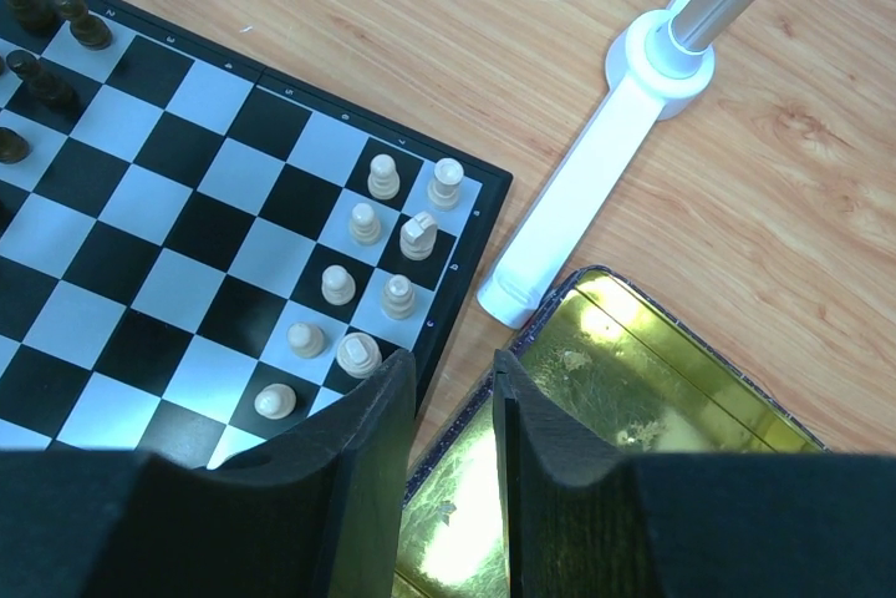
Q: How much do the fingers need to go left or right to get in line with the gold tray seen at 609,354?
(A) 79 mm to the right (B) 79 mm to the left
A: (A) 79 mm to the right
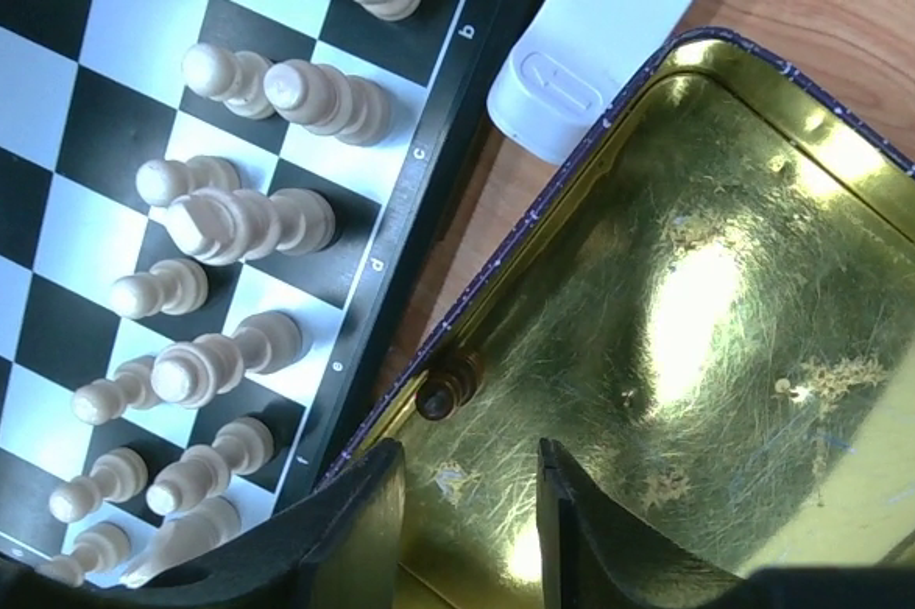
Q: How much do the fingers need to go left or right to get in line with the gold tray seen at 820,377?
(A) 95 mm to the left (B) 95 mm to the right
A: (B) 95 mm to the right
